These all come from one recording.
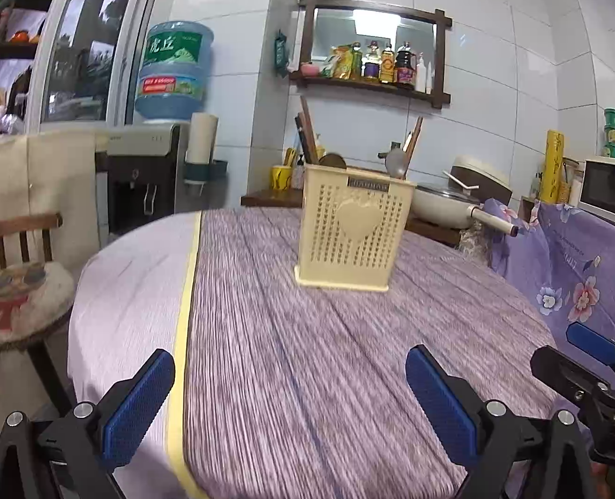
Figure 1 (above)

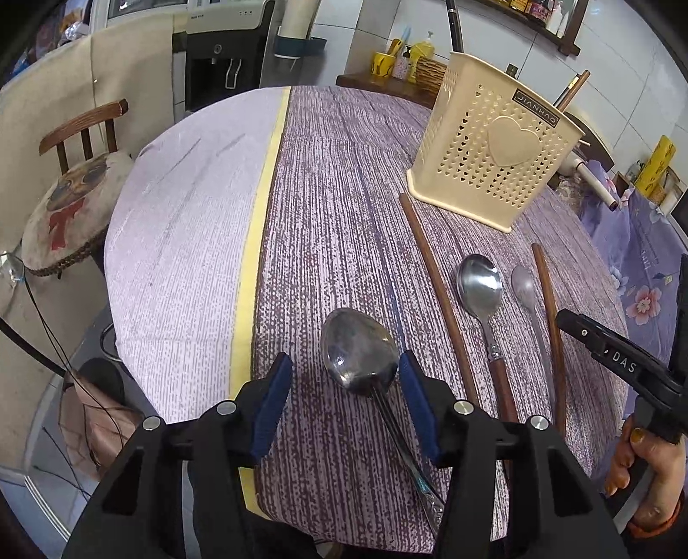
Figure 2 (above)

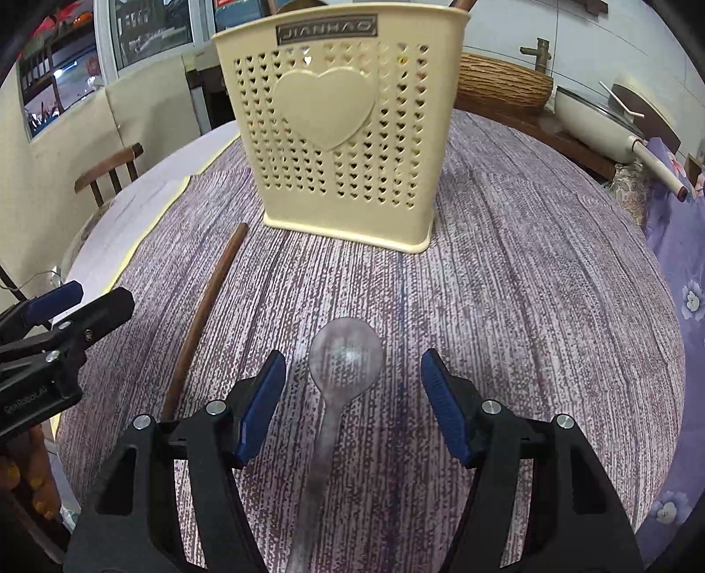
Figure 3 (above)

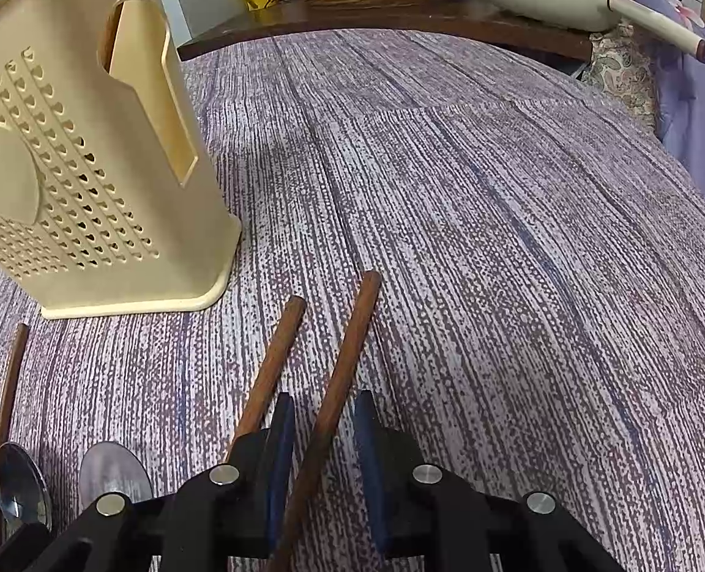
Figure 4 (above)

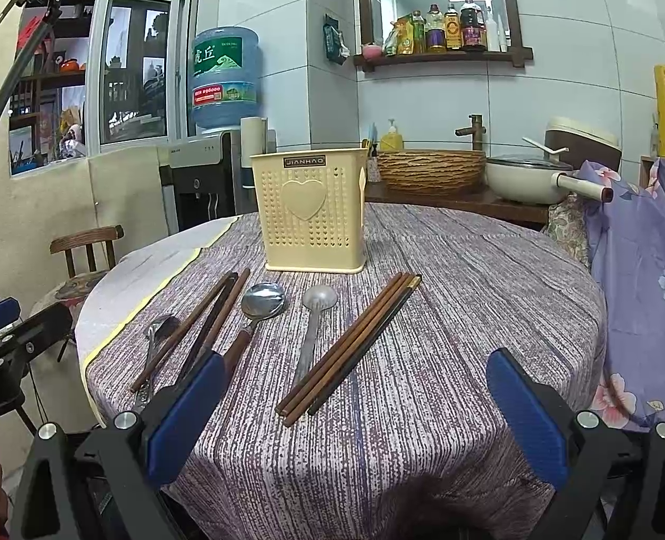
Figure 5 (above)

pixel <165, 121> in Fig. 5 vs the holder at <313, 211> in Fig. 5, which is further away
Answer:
Pixel <165, 121> in Fig. 5 is the farther one.
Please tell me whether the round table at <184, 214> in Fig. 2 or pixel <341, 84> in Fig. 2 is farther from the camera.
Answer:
Pixel <341, 84> in Fig. 2 sits farther back.
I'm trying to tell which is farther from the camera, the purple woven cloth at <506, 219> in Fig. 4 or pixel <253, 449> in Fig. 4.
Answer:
It would be the purple woven cloth at <506, 219> in Fig. 4.
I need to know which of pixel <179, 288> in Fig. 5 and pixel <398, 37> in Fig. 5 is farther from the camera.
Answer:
That's pixel <398, 37> in Fig. 5.
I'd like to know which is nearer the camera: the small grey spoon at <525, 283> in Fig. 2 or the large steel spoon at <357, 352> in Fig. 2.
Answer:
The large steel spoon is closer.
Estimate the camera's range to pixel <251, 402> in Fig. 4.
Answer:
Pixel <251, 402> in Fig. 4 sits about 13.1 centimeters away.
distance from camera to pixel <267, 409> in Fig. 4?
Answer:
About 13.1 centimeters from the camera.
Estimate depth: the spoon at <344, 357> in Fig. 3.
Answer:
I'd say 12.6 centimeters.
